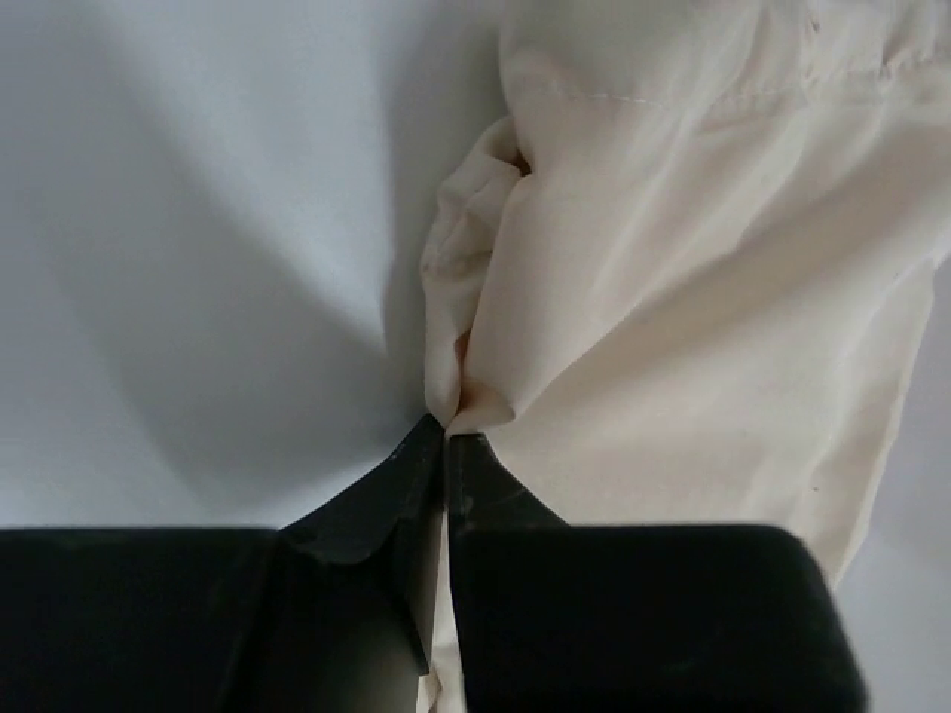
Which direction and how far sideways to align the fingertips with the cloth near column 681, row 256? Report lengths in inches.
right 2.5 in
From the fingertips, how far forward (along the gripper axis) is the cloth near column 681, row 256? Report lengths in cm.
4.4 cm
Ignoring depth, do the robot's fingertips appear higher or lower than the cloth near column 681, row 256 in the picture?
lower
